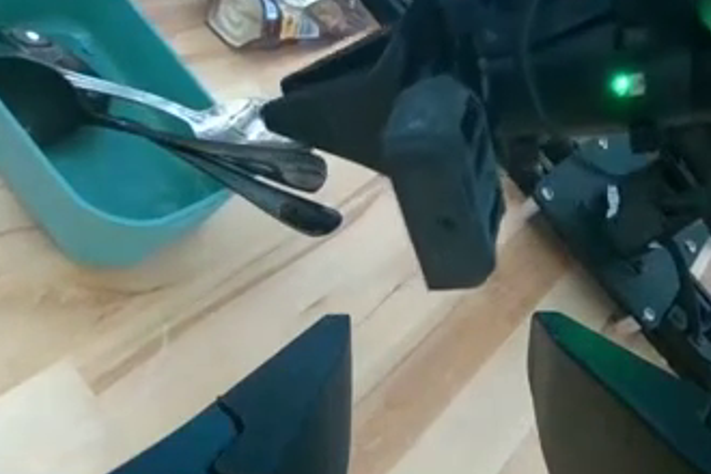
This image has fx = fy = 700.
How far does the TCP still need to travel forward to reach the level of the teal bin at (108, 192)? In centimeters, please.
The teal bin at (108, 192): 21.7 centimeters.
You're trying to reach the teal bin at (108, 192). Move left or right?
The teal bin at (108, 192)? left.
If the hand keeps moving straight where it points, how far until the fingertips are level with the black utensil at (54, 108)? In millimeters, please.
217 millimeters in the pointing direction.
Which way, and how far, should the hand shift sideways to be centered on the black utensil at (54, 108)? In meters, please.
It's 0.162 meters to the left.
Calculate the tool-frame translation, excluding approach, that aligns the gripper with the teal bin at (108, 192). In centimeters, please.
The gripper should go 14.3 centimeters to the left and 4.3 centimeters down.
